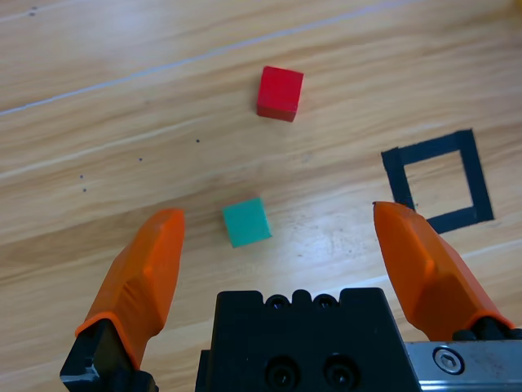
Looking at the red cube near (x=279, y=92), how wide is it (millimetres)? About 41 millimetres.
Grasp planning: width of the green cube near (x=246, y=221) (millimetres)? About 40 millimetres.
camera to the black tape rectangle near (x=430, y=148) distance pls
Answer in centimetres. About 34.6 centimetres.
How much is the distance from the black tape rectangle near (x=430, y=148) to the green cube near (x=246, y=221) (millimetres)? About 215 millimetres.
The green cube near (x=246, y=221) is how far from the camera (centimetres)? About 31.1 centimetres.
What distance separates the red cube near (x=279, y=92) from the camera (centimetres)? About 30.9 centimetres.
